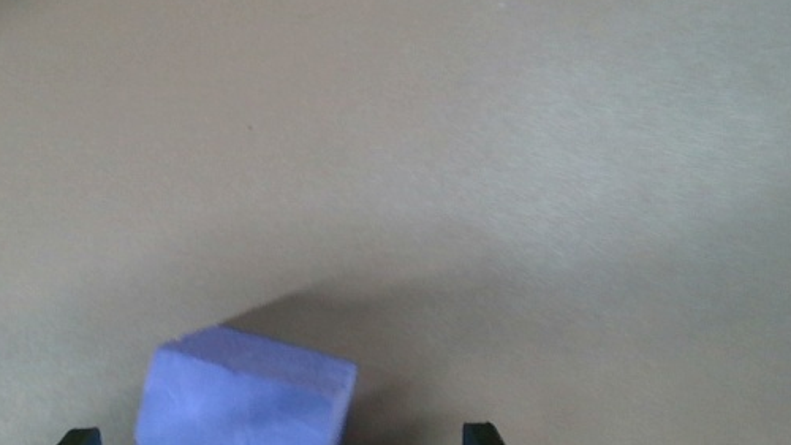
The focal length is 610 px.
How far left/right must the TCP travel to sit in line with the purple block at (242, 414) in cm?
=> left by 1.4 centimeters
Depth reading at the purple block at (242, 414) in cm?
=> 18.5 centimeters
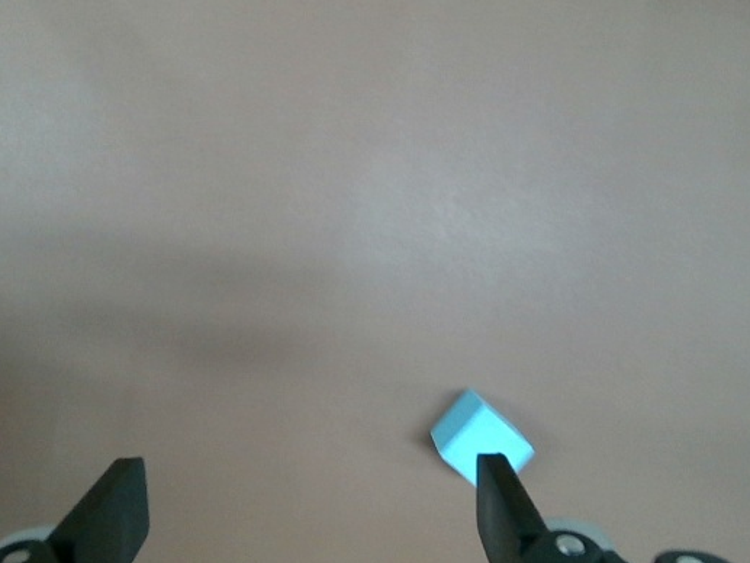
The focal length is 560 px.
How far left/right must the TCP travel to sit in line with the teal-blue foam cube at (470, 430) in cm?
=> right by 11.8 centimeters
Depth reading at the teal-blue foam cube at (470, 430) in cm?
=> 48.5 centimeters
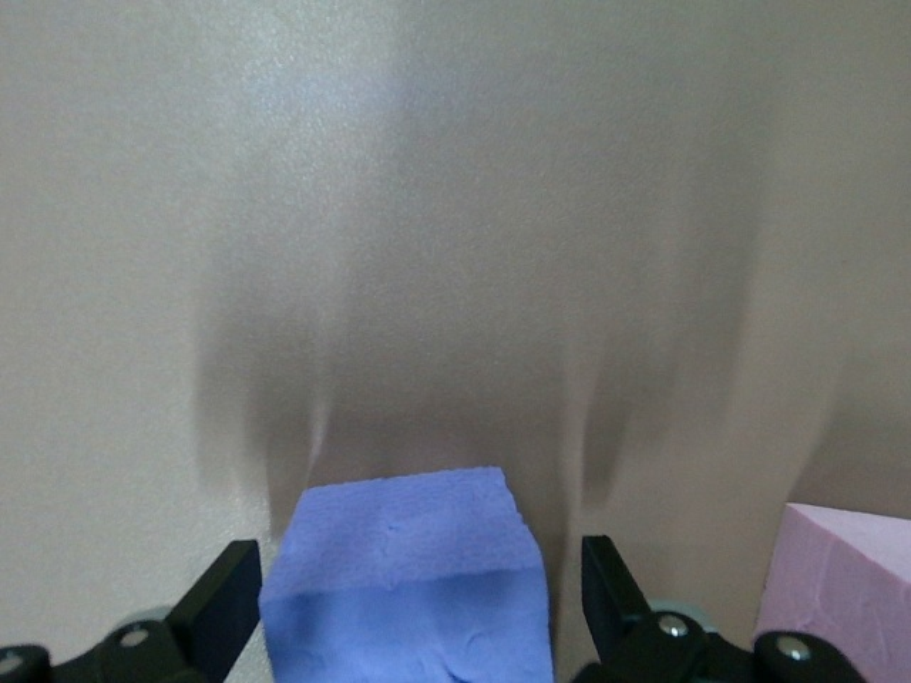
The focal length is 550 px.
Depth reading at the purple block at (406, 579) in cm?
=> 10.3 centimeters
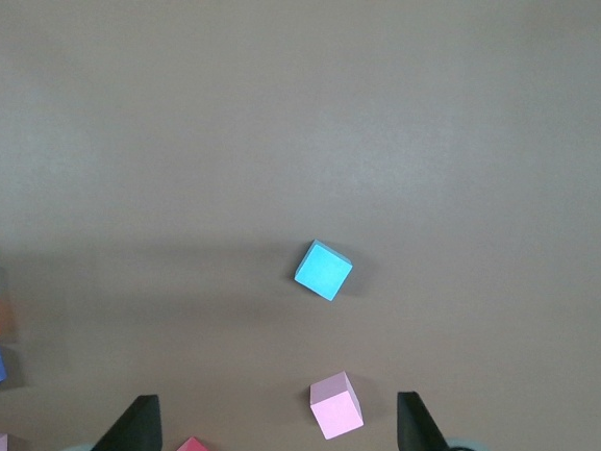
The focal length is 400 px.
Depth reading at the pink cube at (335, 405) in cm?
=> 57.9 centimeters
